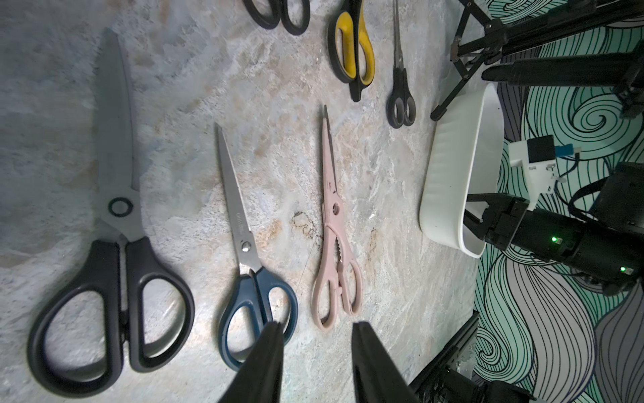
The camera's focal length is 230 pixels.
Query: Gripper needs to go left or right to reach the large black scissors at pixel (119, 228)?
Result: Left, judging by the image.
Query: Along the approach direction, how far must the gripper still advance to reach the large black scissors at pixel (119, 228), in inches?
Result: Approximately 1.5 inches.
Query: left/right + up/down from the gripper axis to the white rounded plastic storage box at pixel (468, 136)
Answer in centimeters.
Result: It's 21.1 centimeters to the right and 2.6 centimeters up.
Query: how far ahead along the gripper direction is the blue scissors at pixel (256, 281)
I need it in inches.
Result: That'd be 2.7 inches.
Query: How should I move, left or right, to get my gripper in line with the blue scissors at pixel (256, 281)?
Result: Confirmed: left.
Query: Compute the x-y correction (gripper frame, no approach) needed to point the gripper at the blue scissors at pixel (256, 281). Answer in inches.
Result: The sideways and vertical offset from the gripper's axis to the blue scissors at pixel (256, 281) is 1.9 inches to the left and 1.5 inches down.
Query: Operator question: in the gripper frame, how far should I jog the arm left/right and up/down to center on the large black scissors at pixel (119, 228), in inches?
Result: Aligning the claw with the large black scissors at pixel (119, 228) in the gripper's own frame takes 4.1 inches to the left and 1.0 inches up.
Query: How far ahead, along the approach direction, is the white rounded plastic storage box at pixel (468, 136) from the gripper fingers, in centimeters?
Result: Around 26.0 centimeters forward.
